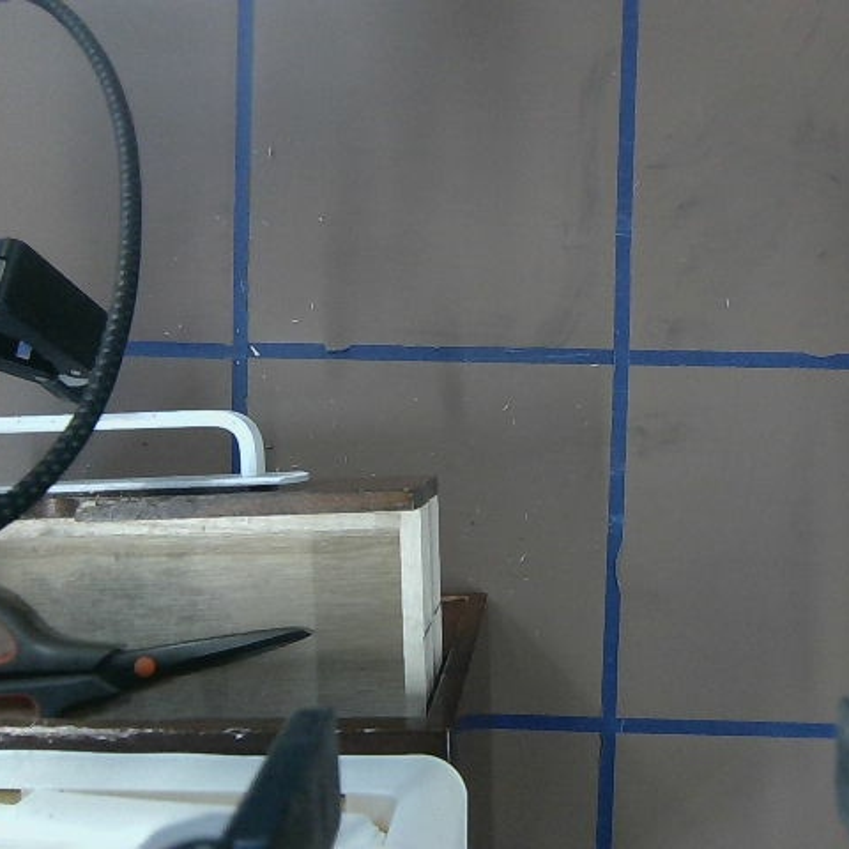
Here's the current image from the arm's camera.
[INFO] sideways offset of the scissors from fingertips: 0.27 metres left
